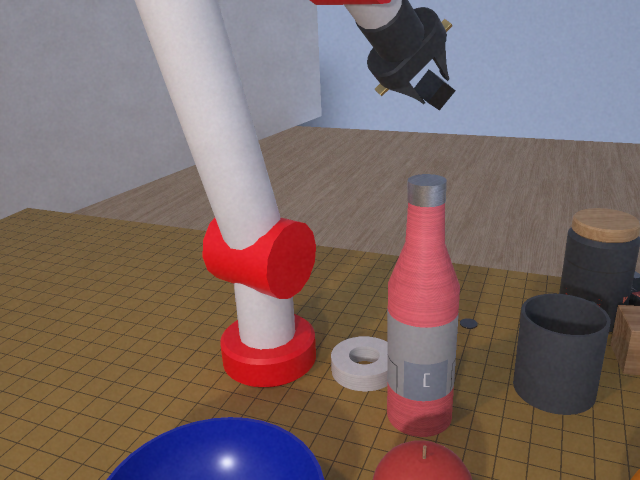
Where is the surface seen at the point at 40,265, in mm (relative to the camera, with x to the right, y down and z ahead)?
(-424, 39, 884)

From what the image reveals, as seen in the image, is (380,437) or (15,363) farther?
(15,363)

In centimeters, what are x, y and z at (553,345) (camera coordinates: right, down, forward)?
(20.7, 9.3, 51.6)

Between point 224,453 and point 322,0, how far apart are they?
1.528ft

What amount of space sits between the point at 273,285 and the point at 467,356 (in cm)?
23.4

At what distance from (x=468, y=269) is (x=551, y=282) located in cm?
10.9

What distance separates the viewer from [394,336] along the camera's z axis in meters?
0.496

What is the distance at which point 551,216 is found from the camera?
321.6cm

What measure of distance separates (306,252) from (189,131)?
0.169 metres

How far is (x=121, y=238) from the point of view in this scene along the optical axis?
96.6cm

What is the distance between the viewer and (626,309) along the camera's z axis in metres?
0.605

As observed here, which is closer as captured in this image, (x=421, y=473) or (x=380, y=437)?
(x=421, y=473)

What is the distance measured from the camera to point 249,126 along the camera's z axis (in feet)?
1.619

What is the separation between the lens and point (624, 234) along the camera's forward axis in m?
0.604

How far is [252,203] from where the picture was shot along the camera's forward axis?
51.9cm

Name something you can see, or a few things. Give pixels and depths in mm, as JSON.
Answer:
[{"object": "jar", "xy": [601, 258], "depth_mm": 615}, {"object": "bottle", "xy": [422, 317], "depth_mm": 472}]

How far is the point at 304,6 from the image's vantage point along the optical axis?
17.243 ft

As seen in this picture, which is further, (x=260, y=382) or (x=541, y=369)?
(x=260, y=382)
